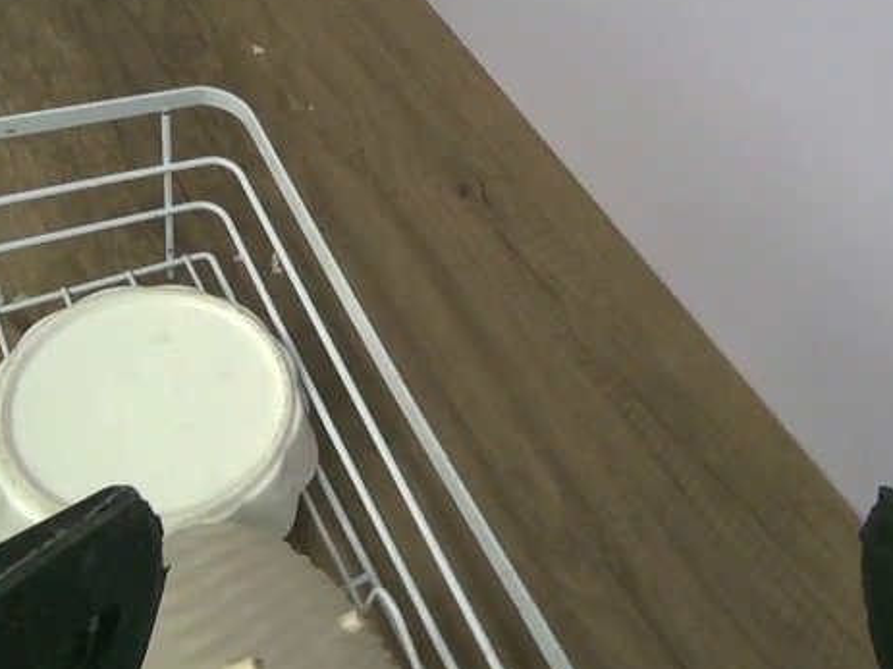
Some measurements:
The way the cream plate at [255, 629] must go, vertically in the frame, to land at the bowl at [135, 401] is up.
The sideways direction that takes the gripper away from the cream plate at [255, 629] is right.
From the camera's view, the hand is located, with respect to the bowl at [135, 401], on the right.
